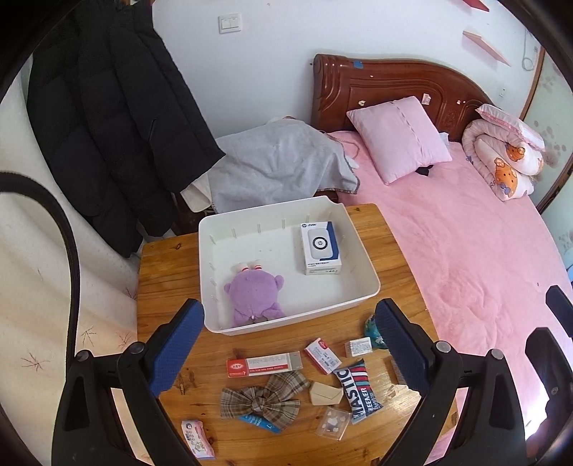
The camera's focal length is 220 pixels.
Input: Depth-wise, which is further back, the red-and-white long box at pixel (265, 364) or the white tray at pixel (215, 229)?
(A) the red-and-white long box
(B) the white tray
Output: (B)
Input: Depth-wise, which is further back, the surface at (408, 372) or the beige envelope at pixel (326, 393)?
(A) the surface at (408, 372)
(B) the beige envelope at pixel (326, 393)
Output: (B)
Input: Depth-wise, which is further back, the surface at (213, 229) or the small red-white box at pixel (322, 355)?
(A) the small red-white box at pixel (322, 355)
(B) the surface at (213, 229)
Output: (B)
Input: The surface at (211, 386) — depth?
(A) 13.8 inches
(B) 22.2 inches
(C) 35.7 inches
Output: (A)
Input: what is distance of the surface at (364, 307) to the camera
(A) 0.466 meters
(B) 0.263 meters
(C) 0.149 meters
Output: (A)
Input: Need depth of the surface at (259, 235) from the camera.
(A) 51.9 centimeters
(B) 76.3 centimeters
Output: (A)
